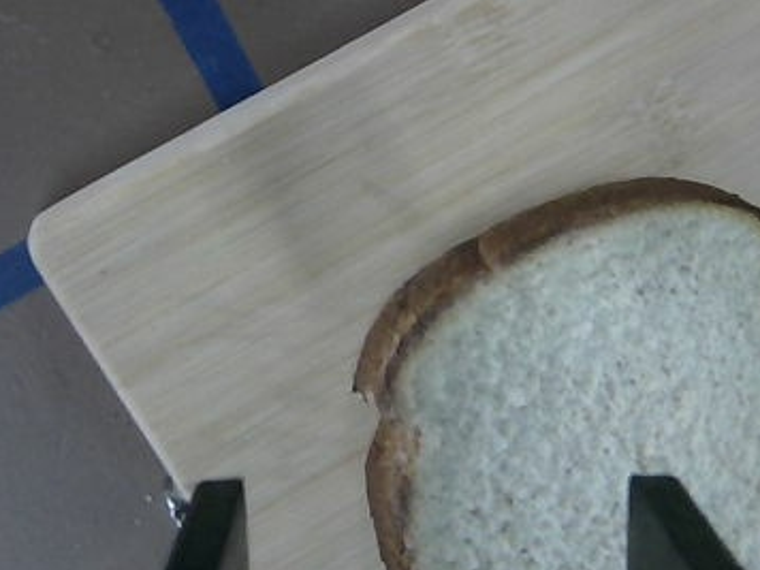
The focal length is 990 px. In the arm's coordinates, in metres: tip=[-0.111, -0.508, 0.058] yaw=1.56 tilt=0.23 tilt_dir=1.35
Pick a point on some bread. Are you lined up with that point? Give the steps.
Bread: pixel (609, 338)
Where the gripper would land: (379, 432)
Offset right in the image ~ 0.047 m
Offset up in the image ~ 0.017 m
Image right, in the arm's axes = (cos(yaw), sin(yaw)) = (cos(1.56), sin(1.56)) = (0.011, 1.000)
Image up, in the arm's axes = (-sin(yaw), cos(yaw)) = (-1.000, 0.011)
Move = offset right * image right + offset up * image up = 0.047 * (0.011, 1.000) + 0.017 * (-1.000, 0.011) = (-0.016, 0.047) m
Goal = tip + move = (-0.111, -0.508) + (-0.016, 0.047) = (-0.127, -0.461) m
Length of the move = sqrt((-0.016)**2 + 0.047**2) = 0.050 m
Lined up (within 0.02 m)? 0.050 >= 0.02, so no
